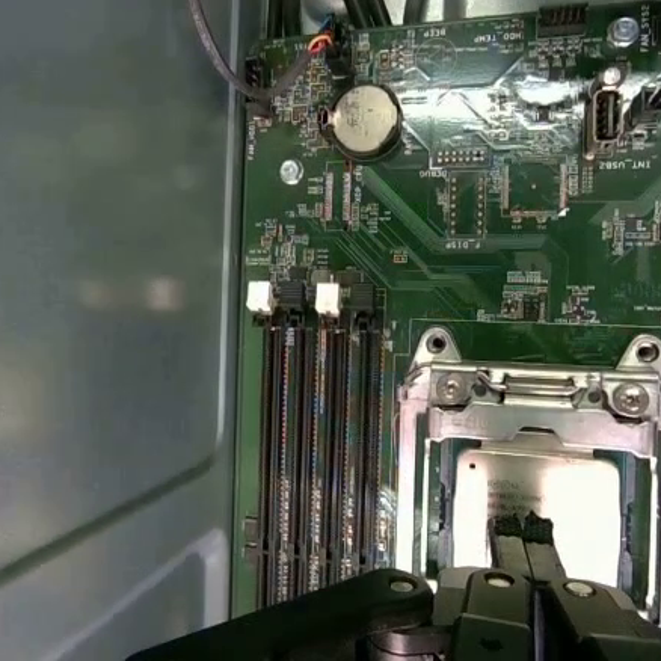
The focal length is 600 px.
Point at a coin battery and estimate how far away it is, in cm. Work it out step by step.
Position in the image: (362, 121)
Edge pixels: (340, 95), (393, 149)
Size in the image = √((393 − 340)² + (149 − 95)²) = 76 px
Real size ≈ 2.2 cm
Distance = focal length × real size ÷ size in the image = 600 × 2.2 ÷ 76 = 17.4 cm
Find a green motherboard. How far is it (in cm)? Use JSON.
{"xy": [503, 239], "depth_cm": 16.5}
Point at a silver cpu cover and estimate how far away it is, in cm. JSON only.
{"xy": [533, 391], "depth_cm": 15.7}
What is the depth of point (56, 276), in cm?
11.4
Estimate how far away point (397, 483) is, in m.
0.173
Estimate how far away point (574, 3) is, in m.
0.156
